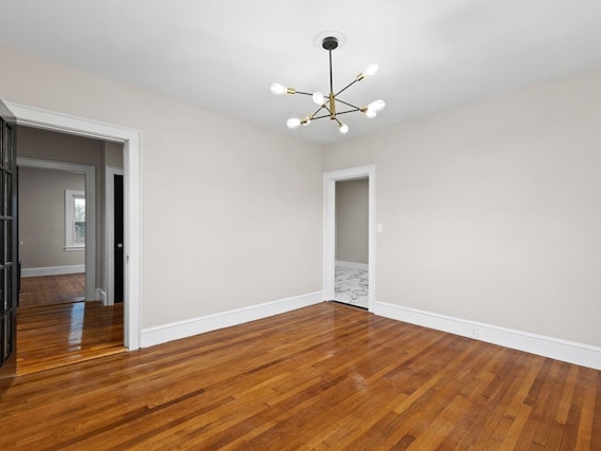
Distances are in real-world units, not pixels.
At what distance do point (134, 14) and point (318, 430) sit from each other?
301 cm

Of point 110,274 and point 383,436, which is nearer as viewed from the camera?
point 383,436

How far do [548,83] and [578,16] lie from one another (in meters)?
1.09

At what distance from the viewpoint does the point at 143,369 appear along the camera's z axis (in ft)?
8.97

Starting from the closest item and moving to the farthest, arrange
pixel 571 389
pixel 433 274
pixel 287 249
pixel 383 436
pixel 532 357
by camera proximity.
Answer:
1. pixel 383 436
2. pixel 571 389
3. pixel 532 357
4. pixel 433 274
5. pixel 287 249

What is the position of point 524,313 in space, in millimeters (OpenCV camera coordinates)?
(2329, 910, 3104)

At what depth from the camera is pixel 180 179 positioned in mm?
3504

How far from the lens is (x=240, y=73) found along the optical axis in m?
2.88

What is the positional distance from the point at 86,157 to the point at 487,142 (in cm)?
591

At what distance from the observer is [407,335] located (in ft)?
11.7

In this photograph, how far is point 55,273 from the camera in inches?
299

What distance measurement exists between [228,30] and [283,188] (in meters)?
2.52

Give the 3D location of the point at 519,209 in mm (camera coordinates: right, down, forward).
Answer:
(2294, -167, 3132)

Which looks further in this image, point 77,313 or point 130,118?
point 77,313

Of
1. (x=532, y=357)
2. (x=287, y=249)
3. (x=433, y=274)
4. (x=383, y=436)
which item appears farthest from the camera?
(x=287, y=249)

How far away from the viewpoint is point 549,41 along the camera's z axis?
2.31 metres

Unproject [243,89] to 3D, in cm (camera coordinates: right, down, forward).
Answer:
(-59, -143, 319)

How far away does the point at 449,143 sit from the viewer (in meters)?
3.67

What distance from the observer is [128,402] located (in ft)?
7.24

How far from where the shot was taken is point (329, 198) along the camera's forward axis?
5.20m

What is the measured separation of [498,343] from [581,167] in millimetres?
1949

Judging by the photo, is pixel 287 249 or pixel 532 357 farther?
pixel 287 249

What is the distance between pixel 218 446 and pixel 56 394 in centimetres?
146
